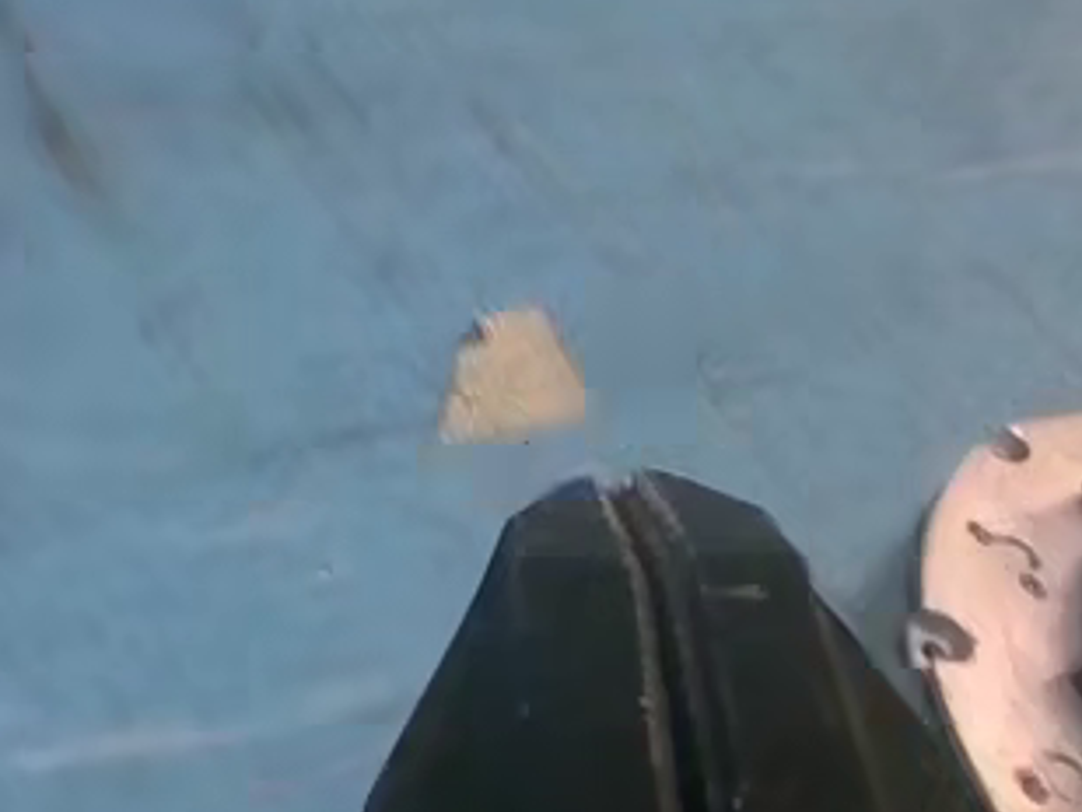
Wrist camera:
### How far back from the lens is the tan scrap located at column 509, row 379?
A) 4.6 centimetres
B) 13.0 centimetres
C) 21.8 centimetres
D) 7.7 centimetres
C) 21.8 centimetres

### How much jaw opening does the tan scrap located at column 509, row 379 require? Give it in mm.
22 millimetres

